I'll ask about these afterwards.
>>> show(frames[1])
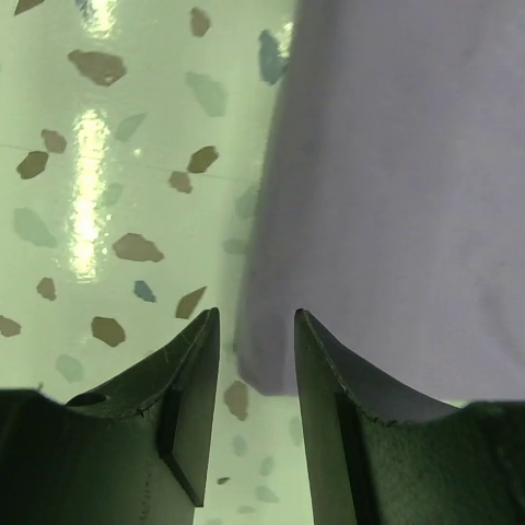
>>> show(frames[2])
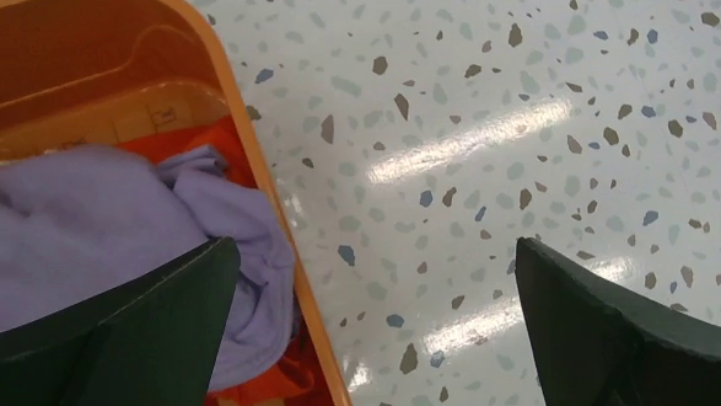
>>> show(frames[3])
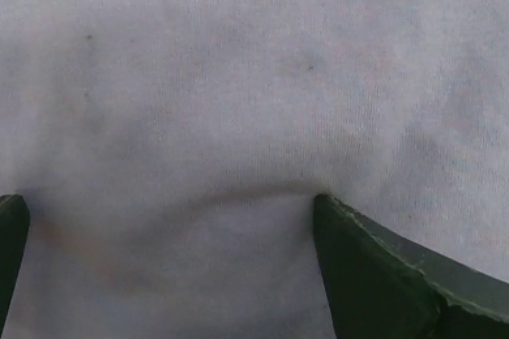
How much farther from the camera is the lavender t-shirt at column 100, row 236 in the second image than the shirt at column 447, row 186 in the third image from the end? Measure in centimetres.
6.5 cm
